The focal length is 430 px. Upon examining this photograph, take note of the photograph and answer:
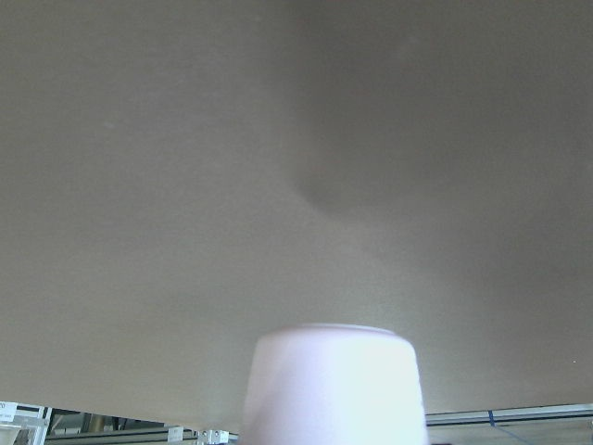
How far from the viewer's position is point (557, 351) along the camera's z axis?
14.15 inches

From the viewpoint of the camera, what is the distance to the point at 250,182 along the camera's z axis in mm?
132

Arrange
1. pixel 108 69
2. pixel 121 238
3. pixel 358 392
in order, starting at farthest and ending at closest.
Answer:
pixel 121 238 > pixel 358 392 > pixel 108 69

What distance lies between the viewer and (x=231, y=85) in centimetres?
9.7

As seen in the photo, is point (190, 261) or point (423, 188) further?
point (190, 261)

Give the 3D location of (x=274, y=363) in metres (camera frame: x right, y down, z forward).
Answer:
(-0.007, 0.043, 0.135)

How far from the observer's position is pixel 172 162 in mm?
123

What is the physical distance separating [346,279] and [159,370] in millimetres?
284

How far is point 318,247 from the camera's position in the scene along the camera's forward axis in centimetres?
17.6

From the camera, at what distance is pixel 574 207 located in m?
0.15

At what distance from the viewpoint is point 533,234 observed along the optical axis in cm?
16.6

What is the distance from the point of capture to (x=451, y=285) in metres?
0.22

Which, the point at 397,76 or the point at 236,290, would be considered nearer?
the point at 397,76

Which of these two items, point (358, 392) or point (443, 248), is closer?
point (358, 392)

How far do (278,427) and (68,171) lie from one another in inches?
3.74

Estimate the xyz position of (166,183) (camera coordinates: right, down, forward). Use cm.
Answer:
(-4.0, -1.3, 13.3)

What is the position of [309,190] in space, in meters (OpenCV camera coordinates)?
(0.004, -0.011, 0.137)

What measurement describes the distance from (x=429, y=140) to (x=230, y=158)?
0.06 meters

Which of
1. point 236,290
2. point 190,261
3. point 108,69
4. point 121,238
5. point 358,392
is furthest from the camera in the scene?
point 236,290

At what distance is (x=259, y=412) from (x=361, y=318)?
0.503 ft

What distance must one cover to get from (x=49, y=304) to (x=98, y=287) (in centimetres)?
4.5

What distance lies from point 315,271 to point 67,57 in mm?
135

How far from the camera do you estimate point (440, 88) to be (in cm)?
9.8
